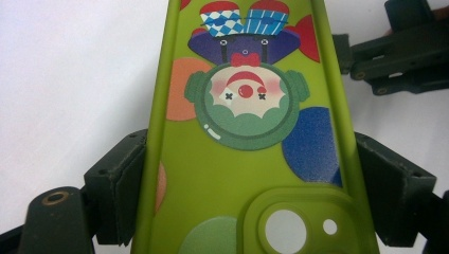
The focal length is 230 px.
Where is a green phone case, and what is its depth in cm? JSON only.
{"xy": [253, 189], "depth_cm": 7.0}
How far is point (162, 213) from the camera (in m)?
0.070
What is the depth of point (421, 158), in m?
0.187
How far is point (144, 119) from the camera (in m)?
0.188
